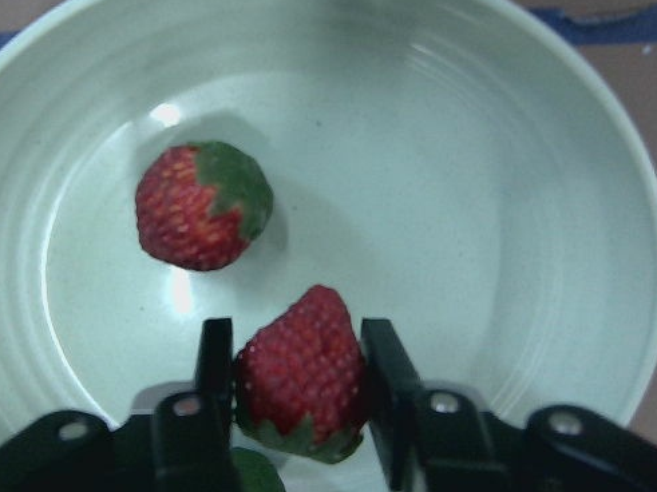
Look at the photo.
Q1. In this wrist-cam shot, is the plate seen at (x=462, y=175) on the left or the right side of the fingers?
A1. Right.

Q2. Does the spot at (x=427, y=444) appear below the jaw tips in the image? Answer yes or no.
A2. Yes.

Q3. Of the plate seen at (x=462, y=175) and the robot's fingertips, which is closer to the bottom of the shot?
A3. The robot's fingertips.

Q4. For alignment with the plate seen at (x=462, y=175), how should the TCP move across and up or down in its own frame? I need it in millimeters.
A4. 42 mm right; 44 mm up.

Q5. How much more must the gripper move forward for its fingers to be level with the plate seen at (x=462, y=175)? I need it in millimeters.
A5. About 13 mm.

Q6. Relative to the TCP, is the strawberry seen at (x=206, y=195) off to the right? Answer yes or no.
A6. No.

